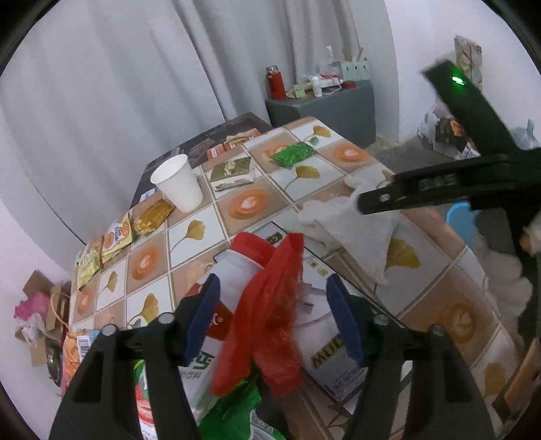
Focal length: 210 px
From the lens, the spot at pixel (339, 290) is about four inches away.
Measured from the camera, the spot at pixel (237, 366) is four inches away.
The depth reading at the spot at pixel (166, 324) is three inches.
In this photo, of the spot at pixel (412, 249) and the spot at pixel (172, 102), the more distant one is the spot at pixel (172, 102).
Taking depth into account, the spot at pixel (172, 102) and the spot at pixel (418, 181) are forty-two inches apart.
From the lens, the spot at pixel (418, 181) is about four inches away.
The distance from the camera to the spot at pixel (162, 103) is thirty-one inches.
